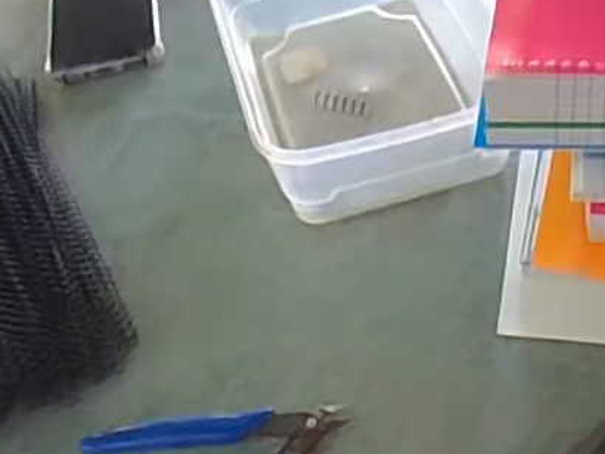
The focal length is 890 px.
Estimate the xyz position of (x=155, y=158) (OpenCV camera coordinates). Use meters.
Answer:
(-0.092, -0.043, 0.577)

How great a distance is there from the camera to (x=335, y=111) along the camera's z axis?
0.569 metres

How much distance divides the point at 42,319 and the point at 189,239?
0.298ft

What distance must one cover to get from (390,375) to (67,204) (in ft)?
0.765

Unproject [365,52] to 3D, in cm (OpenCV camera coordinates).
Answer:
(4.3, -11.8, 60.6)

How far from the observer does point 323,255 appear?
499 millimetres

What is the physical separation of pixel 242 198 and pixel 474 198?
0.453 ft

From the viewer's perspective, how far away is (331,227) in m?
0.514

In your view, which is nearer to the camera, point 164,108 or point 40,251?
point 40,251

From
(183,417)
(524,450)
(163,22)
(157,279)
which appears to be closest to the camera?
(524,450)

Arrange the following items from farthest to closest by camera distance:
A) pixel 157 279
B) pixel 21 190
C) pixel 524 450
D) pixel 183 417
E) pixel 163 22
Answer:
1. pixel 163 22
2. pixel 21 190
3. pixel 157 279
4. pixel 183 417
5. pixel 524 450

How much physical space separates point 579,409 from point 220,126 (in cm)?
29.8

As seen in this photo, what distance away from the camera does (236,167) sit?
22.12 inches

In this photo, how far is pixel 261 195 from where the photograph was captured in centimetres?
54.1

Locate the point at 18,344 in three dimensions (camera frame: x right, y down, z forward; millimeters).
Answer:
(-146, 61, 477)

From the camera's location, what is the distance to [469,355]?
440 mm

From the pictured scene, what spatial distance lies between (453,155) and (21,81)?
12.73 inches

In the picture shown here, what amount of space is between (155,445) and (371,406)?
0.347 feet

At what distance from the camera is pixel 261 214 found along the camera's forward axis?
20.85 inches

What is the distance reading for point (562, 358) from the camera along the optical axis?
43.3 centimetres

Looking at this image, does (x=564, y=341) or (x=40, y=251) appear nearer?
(x=564, y=341)

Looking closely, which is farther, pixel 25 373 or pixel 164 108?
pixel 164 108

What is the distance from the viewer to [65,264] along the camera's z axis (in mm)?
519
